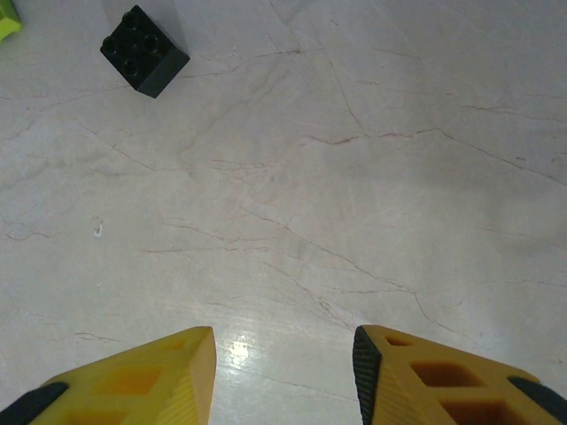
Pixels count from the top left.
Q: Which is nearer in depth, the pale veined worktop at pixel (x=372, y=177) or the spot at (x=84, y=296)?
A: pale veined worktop at pixel (x=372, y=177)
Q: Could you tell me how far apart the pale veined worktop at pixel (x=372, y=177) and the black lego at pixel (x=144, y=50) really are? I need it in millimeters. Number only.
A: 135
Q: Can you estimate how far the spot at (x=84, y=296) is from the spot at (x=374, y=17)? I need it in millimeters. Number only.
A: 238
